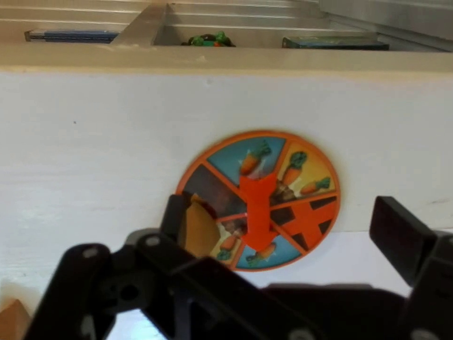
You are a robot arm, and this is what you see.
To crop the round carrot-picture disc out of this picture while leaving the wooden block located at (200,228) in, which edge, right or left, should the crop come from?
=> right
If every pixel's x is replaced by image width minus x, does the wooden block located at (200,228) then sit to the right or left of the round carrot-picture disc?
=> right
